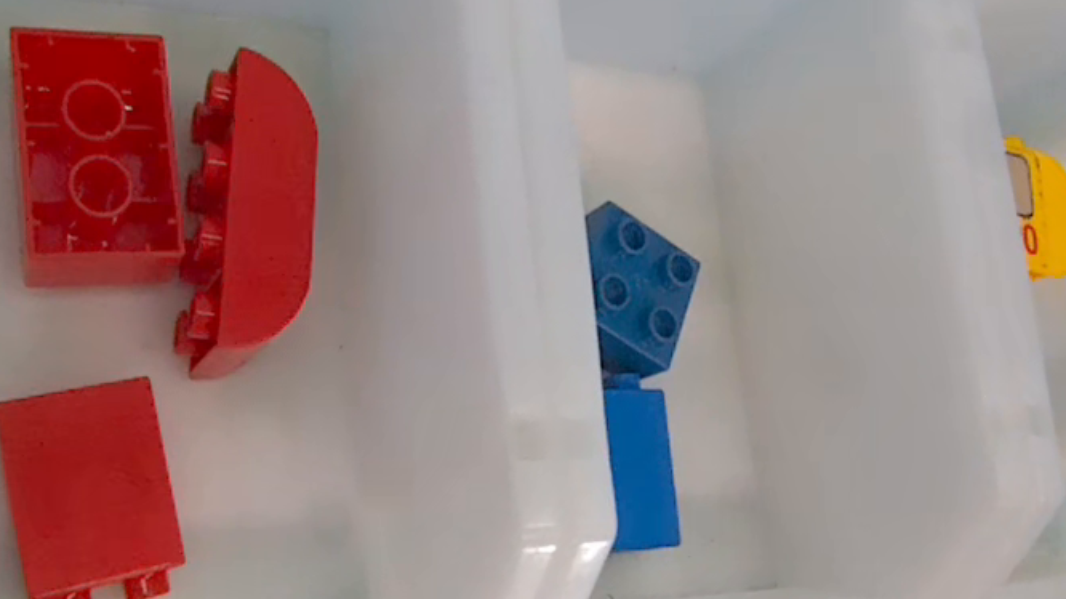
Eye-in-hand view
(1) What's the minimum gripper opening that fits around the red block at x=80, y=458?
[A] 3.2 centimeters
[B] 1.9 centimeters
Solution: [A] 3.2 centimeters
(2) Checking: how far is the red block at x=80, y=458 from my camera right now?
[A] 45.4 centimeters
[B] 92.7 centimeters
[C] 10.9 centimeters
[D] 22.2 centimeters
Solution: [D] 22.2 centimeters
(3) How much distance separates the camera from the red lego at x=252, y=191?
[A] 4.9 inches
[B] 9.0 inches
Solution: [B] 9.0 inches
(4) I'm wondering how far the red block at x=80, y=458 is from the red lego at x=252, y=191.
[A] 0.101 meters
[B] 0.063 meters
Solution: [B] 0.063 meters
